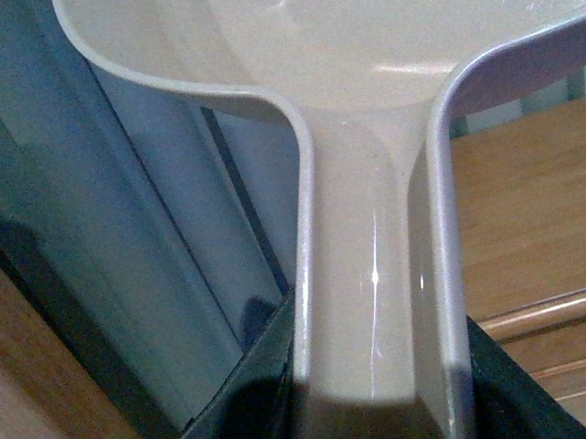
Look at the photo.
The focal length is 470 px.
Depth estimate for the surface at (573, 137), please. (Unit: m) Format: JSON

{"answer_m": 0.613}

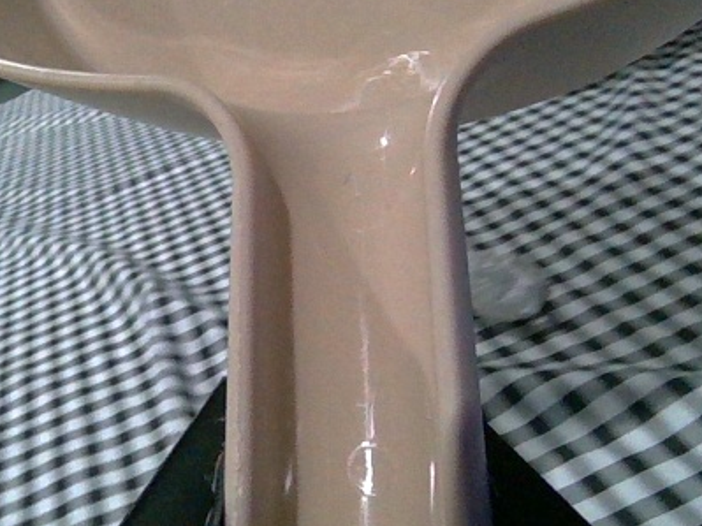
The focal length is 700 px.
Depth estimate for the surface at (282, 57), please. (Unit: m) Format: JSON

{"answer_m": 0.165}

